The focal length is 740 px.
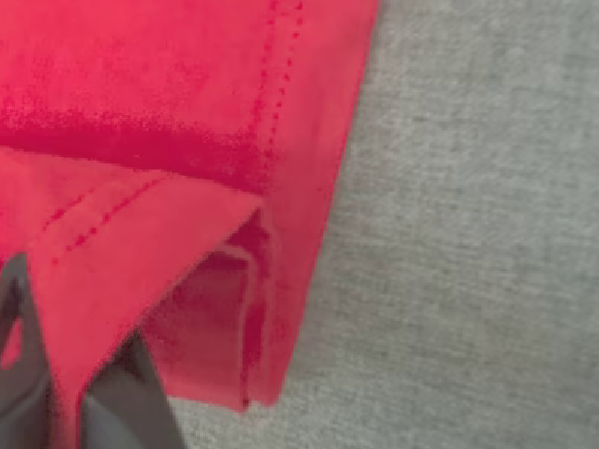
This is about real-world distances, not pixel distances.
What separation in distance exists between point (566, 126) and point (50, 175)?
8.3 centimetres

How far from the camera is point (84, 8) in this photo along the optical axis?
13.5cm

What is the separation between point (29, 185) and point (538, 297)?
8.6 centimetres

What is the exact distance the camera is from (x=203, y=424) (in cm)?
14.9

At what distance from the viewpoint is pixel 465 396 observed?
0.454 ft

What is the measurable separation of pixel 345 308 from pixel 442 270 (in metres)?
0.017

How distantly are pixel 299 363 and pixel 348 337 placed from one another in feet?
0.034

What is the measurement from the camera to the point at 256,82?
0.130 meters

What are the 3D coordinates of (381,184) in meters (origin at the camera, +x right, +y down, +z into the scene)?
(0.013, -0.007, 0.137)

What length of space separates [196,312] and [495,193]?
0.168ft

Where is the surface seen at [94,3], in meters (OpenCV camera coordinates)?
(-0.037, -0.042, 0.135)

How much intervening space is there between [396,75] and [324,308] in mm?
42

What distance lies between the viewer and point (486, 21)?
131 millimetres

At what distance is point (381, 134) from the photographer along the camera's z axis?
0.446 ft

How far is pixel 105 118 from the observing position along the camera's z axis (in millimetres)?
136

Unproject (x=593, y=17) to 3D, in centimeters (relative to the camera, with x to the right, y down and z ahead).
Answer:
(4.2, -3.1, 12.8)

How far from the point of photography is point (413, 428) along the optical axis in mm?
141

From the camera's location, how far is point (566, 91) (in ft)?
0.427
